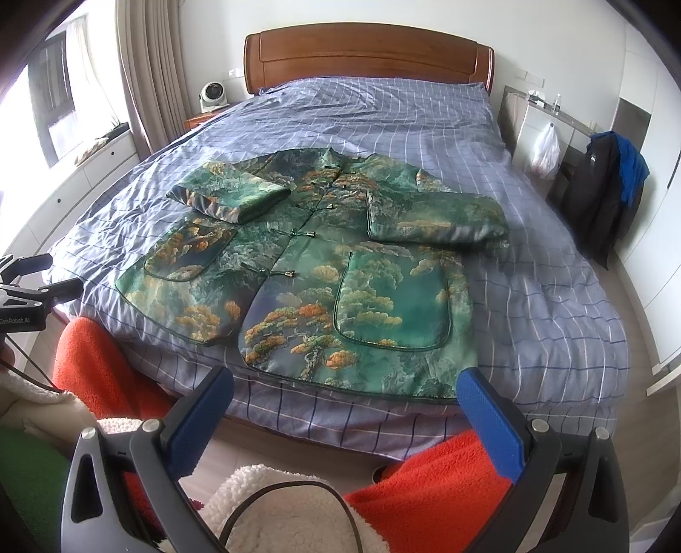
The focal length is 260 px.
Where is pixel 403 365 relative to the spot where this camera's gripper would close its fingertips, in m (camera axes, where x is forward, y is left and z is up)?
(0.148, -0.065, -0.042)

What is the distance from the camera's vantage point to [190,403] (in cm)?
7.7

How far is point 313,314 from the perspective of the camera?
1.043 ft

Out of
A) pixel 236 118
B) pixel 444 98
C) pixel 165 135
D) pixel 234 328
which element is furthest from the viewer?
pixel 165 135

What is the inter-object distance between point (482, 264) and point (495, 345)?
163mm

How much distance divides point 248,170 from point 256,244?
12.85 inches

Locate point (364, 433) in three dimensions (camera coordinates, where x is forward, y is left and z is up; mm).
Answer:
(361, -34, -213)

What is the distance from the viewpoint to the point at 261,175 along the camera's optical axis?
0.581 meters

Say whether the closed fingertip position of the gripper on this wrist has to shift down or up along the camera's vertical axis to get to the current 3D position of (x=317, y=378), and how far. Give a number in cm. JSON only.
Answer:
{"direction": "down", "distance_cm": 5.7}

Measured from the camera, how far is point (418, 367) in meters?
0.274

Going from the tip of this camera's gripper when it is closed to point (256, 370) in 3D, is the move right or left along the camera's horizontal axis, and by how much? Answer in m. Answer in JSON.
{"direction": "left", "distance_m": 0.104}

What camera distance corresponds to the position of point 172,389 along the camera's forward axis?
40.0cm

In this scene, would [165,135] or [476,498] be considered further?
[165,135]

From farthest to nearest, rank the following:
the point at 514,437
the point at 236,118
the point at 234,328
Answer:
the point at 236,118, the point at 234,328, the point at 514,437

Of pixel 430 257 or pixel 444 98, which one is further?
pixel 444 98

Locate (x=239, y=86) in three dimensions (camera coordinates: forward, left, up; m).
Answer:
(1.674, 0.934, 1.878)

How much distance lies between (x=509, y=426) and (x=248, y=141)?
1050mm

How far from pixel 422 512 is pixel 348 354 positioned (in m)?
0.205

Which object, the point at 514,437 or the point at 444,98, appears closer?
the point at 514,437

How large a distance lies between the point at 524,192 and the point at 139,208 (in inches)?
44.70

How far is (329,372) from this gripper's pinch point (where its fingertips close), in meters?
0.161

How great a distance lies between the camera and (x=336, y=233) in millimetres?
421

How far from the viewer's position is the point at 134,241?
18.54 inches

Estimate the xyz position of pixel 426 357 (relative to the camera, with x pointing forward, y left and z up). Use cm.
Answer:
(27.9, -9.4, -7.2)

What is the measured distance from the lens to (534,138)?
1216 mm

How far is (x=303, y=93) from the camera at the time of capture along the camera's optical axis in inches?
49.94

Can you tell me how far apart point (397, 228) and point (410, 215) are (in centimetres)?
4.8
